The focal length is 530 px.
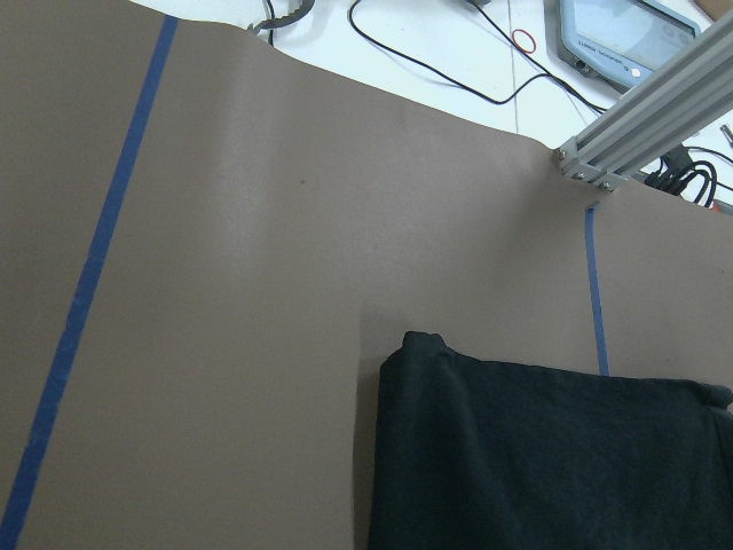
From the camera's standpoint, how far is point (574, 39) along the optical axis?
76.7 cm

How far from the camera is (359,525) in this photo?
0.332m

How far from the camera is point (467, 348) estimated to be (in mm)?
410

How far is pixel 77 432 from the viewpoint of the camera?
29.0 centimetres

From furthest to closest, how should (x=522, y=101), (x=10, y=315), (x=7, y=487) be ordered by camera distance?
1. (x=522, y=101)
2. (x=10, y=315)
3. (x=7, y=487)

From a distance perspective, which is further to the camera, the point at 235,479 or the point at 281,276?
the point at 281,276

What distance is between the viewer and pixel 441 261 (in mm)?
428

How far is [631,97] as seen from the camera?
44.7cm

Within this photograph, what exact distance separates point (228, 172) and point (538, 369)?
0.282 metres

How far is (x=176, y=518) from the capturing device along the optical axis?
0.293 meters

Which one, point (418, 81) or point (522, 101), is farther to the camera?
point (522, 101)

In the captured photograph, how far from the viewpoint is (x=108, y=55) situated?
0.380 meters

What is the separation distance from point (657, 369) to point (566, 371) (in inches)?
4.30

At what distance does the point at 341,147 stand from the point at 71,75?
0.197m

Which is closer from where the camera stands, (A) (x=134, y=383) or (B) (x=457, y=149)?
(A) (x=134, y=383)

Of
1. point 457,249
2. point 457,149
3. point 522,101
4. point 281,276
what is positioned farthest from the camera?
point 522,101

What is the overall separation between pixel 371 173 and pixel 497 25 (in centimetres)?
45.9

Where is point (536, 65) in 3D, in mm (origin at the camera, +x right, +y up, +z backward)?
(240, 301, -755)

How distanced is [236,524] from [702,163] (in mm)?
690

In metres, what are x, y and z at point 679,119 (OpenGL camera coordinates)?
(0.257, 0.130, -0.437)

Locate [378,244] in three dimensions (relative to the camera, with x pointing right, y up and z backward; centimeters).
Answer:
(0.9, 2.6, -41.1)

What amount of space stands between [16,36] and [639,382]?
546 mm

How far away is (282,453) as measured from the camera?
32.8 cm
